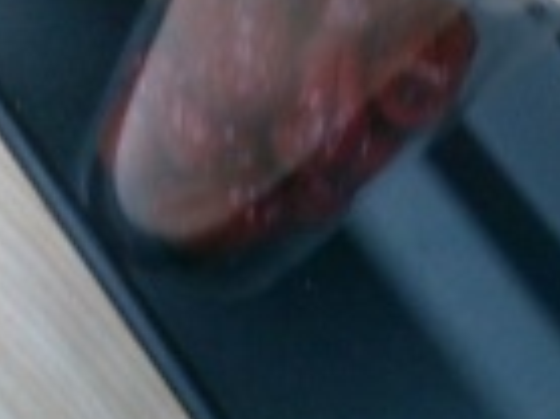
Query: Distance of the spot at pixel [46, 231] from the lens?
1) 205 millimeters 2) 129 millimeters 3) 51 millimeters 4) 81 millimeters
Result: 1
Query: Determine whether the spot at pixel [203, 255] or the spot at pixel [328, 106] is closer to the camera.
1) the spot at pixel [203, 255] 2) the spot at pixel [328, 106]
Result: 2
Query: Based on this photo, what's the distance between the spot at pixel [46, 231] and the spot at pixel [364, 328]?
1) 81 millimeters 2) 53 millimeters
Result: 1
